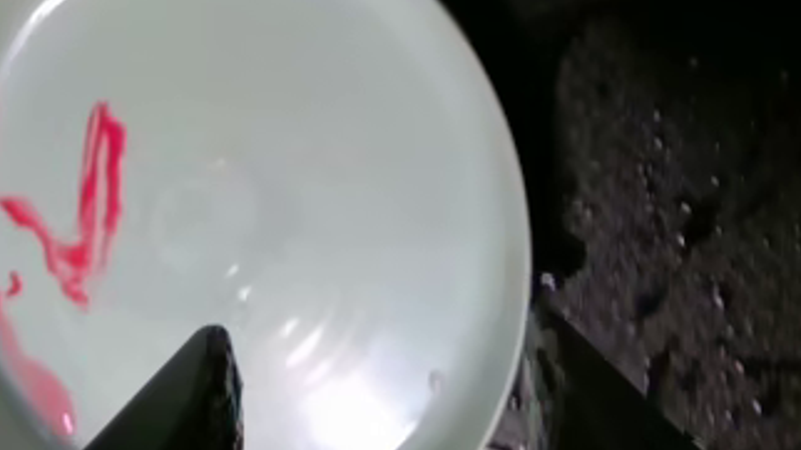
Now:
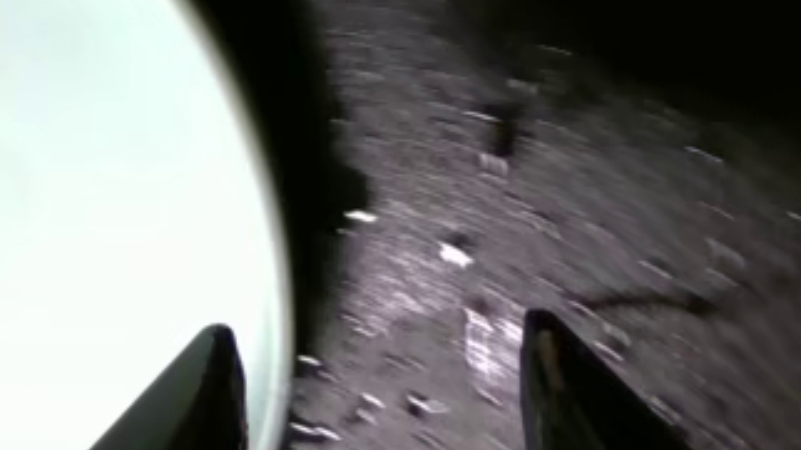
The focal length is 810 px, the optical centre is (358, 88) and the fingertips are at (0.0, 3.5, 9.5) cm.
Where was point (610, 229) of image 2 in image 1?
[777, 309]
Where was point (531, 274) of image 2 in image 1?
[708, 338]
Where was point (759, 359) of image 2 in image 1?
out of view
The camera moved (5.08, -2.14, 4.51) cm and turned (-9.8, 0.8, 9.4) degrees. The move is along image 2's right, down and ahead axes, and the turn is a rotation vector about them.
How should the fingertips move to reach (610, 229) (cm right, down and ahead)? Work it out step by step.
Match in image 1: (777, 309)
Lens distortion: small
Corrected for the turn = (777, 309) rotated by (9.8, -0.8, -9.4) degrees = (771, 98)
Disparity in x = 771 - 610 = 161 px
Pixels from centre = 771 - 358 = 413 px
Depth = (focal length · move right - pixels from centre · move ahead) / disparity = (810 · 5.08 - 413 · 4.51) / 161 = (4114.8 - 1862.63) / 161 = 2252.17 / 161 = 14.0 cm
Right of the camera = (x - centre x) · depth / focal length = (610 - 358) · 14.0 / 810 = 4.4 cm
Down from the camera = (y - centre y) · depth / focal length = (229 - 88) · 14.0 / 810 = 2.4 cm
Offset = (right, down, depth) - fingertips = (4.4, 2.4, 14.0) - (0.0, 3.5, 9.5) = (4.4, -1.1, 4.5) cm
Would the fingertips close on that exact spot? no
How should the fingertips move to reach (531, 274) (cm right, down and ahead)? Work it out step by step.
Match in image 1: (708, 338)
Lens distortion: small
Corrected for the turn = (708, 338) rotated by (9.8, -0.8, -9.4) degrees = (708, 136)
Disparity in x = 708 - 531 = 177 px
Pixels from centre = 708 - 358 = 350 px
Depth = (focal length · move right - pixels from centre · move ahead) / disparity = (810 · 5.08 - 350 · 4.51) / 177 = (4114.8 - 1578.5) / 177 = 2536.3 / 177 = 14.3 cm
Right of the camera = (x - centre x) · depth / focal length = (531 - 358) · 14.3 / 810 = 3.1 cm
Down from the camera = (y - centre y) · depth / focal length = (274 - 88) · 14.3 / 810 = 3.3 cm
Offset = (right, down, depth) - fingertips = (3.1, 3.3, 14.3) - (0.0, 3.5, 9.5) = (3.1, -0.2, 4.8) cm
Would the fingertips close on that exact spot? no
